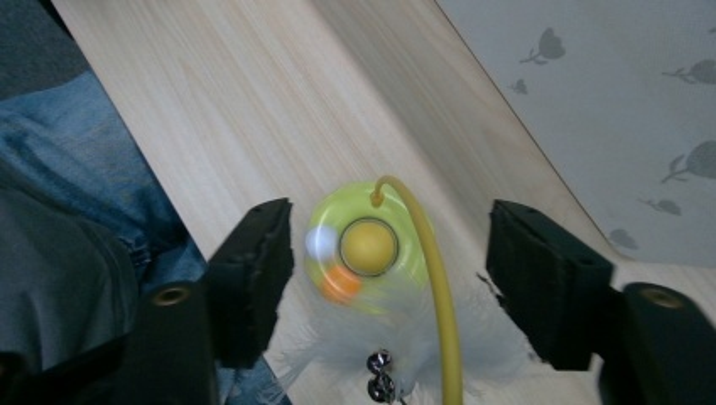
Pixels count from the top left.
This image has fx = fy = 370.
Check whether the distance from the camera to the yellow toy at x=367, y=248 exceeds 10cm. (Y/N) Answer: Y
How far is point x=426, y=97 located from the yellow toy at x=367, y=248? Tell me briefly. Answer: The 3D distance between point x=426, y=97 and the yellow toy at x=367, y=248 comes to 13.7cm.
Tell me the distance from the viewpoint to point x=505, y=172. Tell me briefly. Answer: Point x=505, y=172 sits 28.7cm from the camera.
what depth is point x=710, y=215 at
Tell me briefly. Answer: In this image, the depth of point x=710, y=215 is roughly 18.3cm.
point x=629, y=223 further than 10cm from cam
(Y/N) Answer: Y
